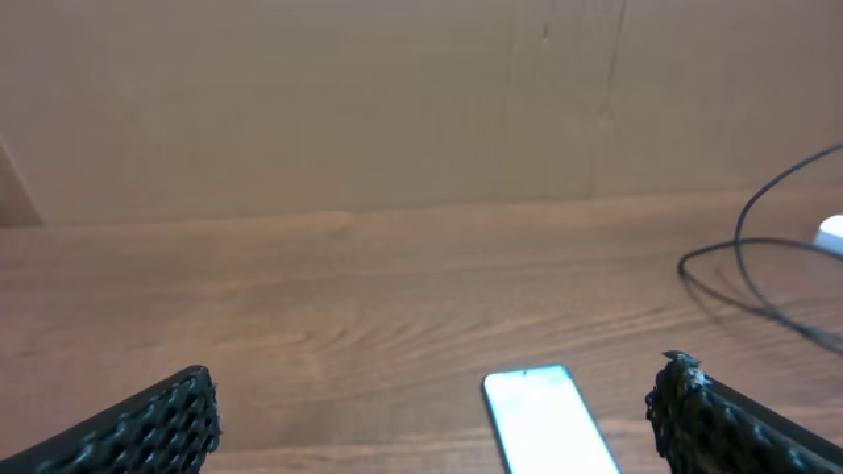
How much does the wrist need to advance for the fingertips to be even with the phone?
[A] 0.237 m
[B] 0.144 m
[B] 0.144 m
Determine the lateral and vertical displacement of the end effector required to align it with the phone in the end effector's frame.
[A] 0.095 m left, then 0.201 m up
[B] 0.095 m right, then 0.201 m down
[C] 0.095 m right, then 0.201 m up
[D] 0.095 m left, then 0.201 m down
[B] 0.095 m right, then 0.201 m down
